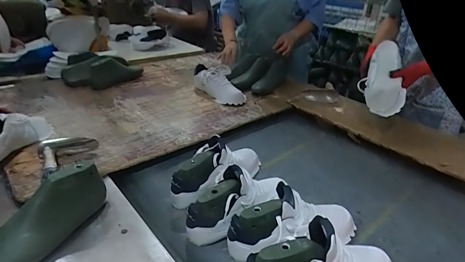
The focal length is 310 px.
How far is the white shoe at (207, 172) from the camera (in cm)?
80.8
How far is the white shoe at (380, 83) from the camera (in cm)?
105.5
